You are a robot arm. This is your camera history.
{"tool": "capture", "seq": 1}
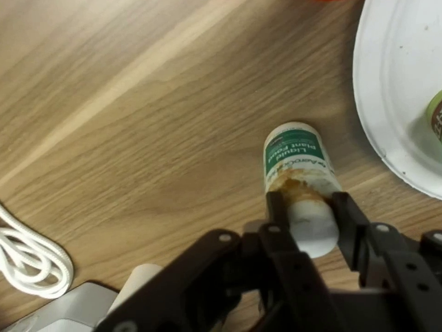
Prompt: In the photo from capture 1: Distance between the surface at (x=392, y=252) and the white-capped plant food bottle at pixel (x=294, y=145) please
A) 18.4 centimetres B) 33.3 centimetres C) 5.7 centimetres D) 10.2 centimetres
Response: D

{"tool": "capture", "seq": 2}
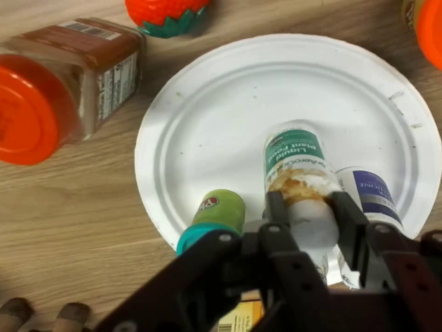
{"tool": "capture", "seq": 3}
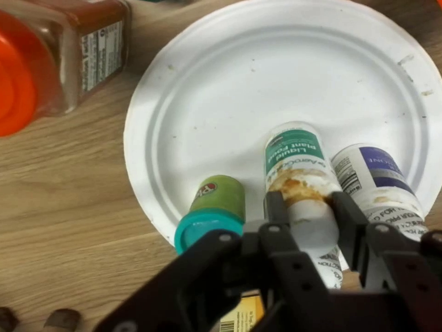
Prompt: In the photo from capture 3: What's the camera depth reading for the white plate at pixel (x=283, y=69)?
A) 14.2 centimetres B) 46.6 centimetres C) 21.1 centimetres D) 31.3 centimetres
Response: C

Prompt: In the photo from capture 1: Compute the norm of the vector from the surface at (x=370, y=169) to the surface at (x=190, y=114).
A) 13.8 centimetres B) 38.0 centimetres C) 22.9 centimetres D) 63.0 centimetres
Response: A

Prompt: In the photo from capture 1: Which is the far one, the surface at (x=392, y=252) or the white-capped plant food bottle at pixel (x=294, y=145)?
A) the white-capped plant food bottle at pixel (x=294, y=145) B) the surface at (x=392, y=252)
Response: A

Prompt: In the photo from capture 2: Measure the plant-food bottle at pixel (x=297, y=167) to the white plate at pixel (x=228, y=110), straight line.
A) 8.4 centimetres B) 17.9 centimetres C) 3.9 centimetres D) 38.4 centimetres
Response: A

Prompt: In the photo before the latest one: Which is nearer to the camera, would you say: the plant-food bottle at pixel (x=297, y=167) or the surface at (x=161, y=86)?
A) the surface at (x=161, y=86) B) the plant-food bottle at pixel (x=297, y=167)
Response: B

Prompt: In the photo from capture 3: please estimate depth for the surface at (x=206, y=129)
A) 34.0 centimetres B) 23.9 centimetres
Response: B

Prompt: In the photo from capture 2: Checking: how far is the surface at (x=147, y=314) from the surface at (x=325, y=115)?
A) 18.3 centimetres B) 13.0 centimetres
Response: A

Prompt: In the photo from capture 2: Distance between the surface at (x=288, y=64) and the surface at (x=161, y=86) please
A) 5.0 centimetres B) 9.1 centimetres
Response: B

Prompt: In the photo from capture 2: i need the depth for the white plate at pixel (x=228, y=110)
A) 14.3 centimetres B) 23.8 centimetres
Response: B

